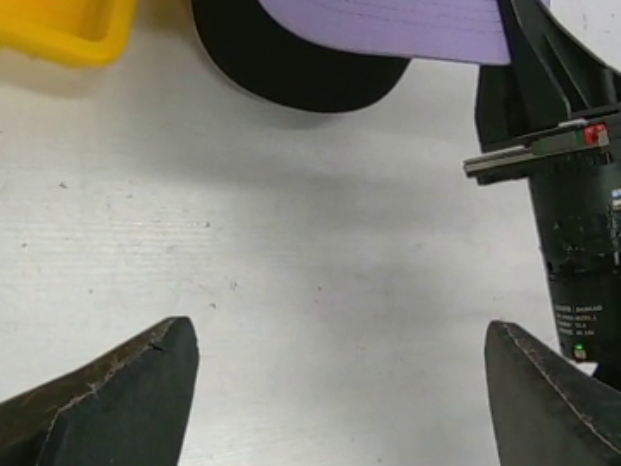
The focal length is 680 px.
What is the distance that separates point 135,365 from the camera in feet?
0.378

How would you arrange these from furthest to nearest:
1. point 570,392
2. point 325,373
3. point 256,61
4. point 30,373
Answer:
point 325,373 > point 256,61 > point 30,373 > point 570,392

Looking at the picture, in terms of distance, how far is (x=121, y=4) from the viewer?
1.329ft

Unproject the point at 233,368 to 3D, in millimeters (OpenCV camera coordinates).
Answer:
(-52, 94, 470)

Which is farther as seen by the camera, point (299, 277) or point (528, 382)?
point (299, 277)

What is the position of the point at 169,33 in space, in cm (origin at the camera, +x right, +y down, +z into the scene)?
(-9.6, -13.7, 48.0)

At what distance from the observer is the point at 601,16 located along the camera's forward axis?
26.68 inches

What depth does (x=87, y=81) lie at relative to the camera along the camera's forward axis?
45.2cm

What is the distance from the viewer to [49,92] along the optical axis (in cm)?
44.2

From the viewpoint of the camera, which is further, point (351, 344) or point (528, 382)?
point (351, 344)

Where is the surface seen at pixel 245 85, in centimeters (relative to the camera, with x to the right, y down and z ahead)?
(-4.3, -10.0, 46.9)

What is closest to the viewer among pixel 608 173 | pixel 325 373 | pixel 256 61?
pixel 608 173

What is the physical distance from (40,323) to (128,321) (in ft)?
0.171

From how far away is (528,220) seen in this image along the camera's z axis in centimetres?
60.4

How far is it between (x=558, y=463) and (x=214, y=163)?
414 millimetres

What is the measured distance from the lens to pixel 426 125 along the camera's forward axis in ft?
1.858

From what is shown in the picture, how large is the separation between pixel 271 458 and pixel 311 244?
156mm

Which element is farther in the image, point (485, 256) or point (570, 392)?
point (485, 256)

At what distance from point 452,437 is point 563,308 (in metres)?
0.226

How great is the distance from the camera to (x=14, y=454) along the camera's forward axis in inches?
3.06

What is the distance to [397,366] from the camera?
1.725 ft

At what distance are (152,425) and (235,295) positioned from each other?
356mm

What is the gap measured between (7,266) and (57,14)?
163 millimetres
